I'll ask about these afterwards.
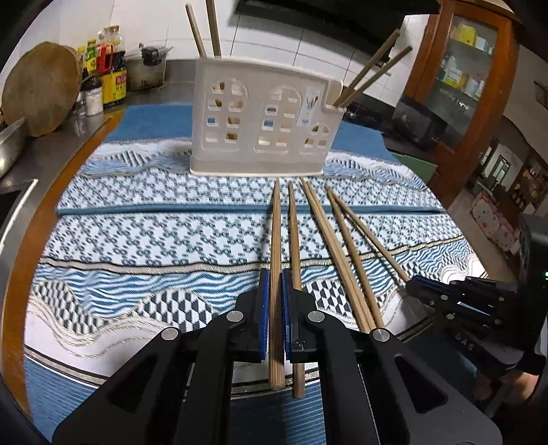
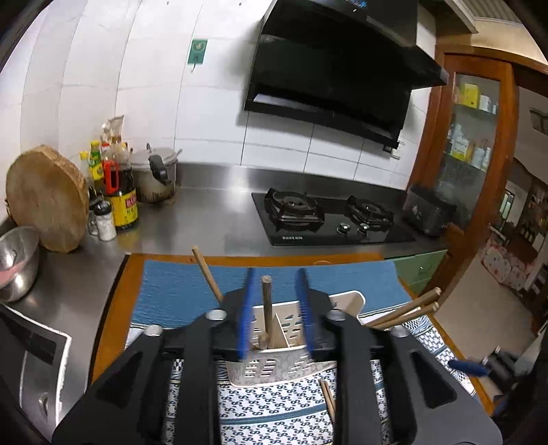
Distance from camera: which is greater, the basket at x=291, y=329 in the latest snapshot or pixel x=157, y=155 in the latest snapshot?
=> pixel x=157, y=155 in the latest snapshot
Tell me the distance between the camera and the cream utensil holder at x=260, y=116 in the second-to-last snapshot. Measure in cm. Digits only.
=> 21
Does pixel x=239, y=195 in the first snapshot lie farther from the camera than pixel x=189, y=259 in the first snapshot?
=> Yes
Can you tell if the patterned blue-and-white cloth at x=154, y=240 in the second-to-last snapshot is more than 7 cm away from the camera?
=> Yes
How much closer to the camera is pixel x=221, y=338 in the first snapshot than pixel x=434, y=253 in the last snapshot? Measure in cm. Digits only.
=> 83
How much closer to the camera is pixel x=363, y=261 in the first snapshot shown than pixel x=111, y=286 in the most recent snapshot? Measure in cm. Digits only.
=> 15
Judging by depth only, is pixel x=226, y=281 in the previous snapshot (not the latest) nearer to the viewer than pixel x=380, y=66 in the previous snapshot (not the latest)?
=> Yes
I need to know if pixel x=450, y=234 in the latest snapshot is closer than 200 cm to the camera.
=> Yes
